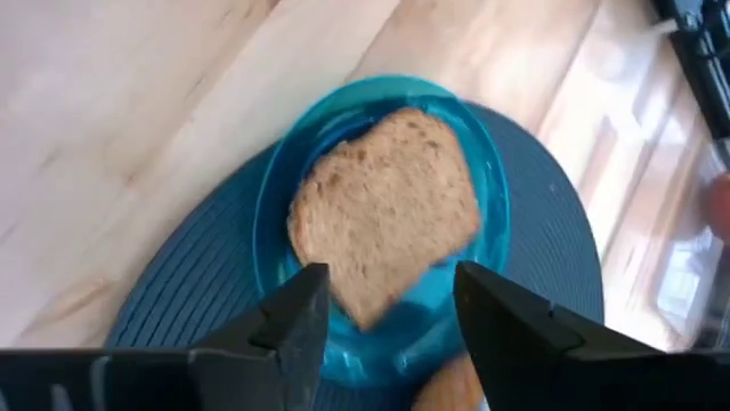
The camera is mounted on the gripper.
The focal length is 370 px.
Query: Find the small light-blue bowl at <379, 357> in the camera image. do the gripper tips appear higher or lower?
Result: The gripper tips are higher in the camera image.
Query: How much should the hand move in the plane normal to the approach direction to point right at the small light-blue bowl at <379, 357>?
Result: The gripper should go 0.1 cm to the left and 8.9 cm down.
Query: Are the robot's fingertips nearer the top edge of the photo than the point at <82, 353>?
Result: Yes.
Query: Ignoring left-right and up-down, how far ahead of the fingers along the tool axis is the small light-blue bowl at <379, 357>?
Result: Close to 6.2 cm.
